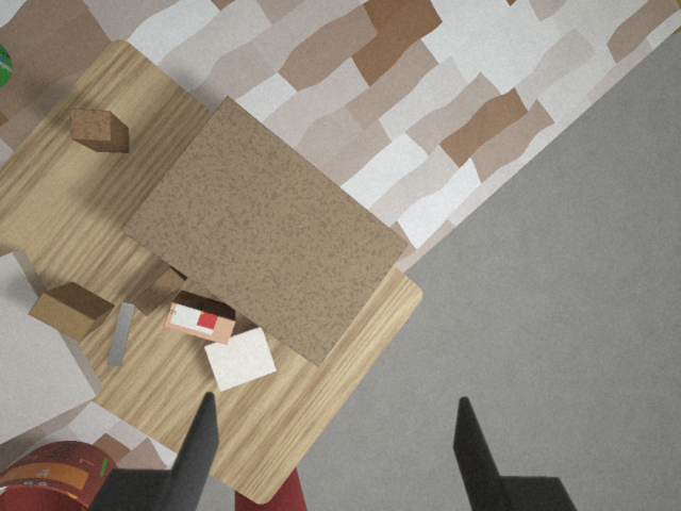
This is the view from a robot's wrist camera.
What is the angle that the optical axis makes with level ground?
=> Approximately 76°
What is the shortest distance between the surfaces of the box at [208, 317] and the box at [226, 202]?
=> Approximately 1 centimetre
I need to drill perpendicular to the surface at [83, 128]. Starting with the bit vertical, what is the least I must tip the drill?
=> Approximately 0°
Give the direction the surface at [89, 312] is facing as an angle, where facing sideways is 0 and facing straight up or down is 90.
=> Approximately 1°
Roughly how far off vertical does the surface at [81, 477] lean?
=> Approximately 6°
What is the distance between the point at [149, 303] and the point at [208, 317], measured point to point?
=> Approximately 8 centimetres
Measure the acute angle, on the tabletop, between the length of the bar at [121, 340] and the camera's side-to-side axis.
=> Approximately 76°
